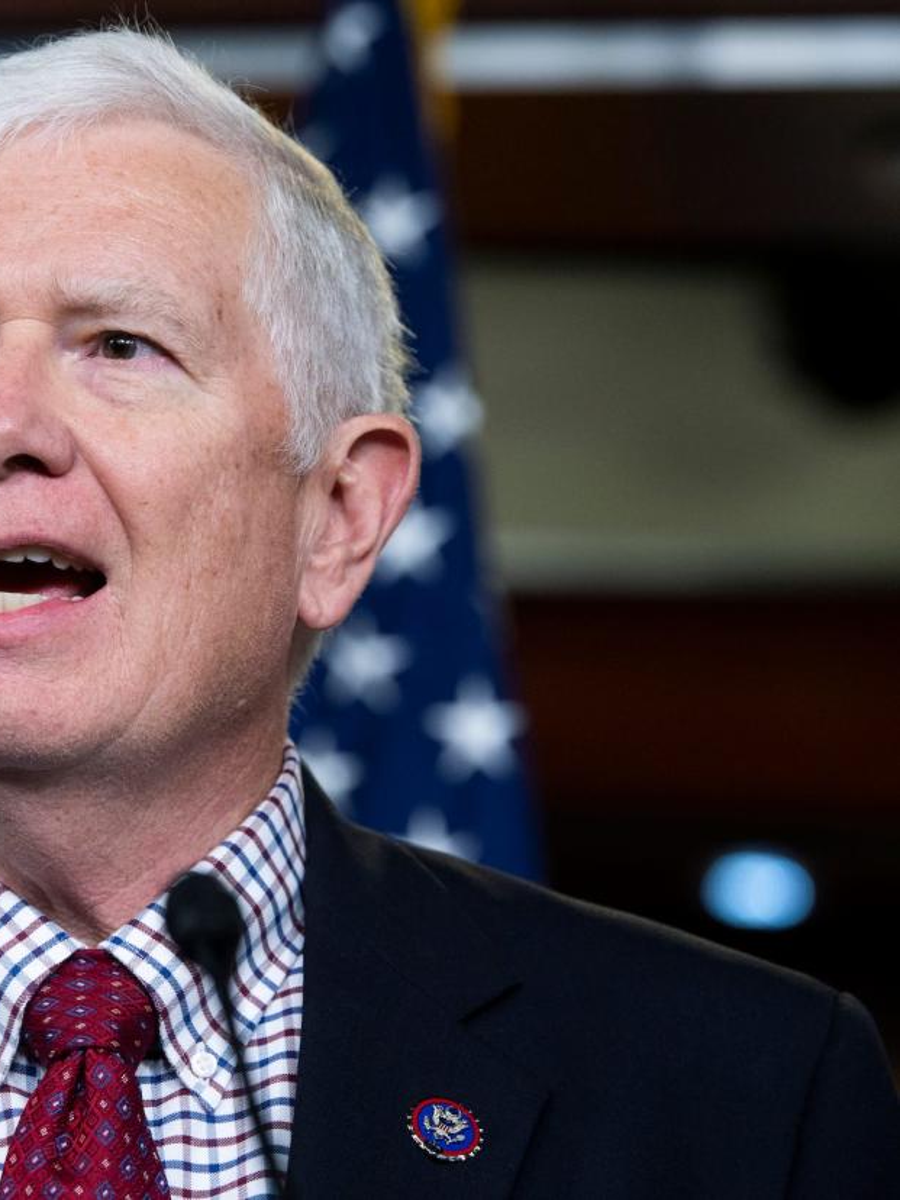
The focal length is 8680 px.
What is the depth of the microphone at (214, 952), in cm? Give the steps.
Edge pixels: (181, 876), (287, 1193)
Physical size across the line of sight ≈ 9.0 cm
Apparent size = √((287 - 181)² + (1193 - 876)²) = 334 px
Distance from the camera = focal length × physical size / apparent size = 8680 × 9.0 / 334 = 233.9 cm
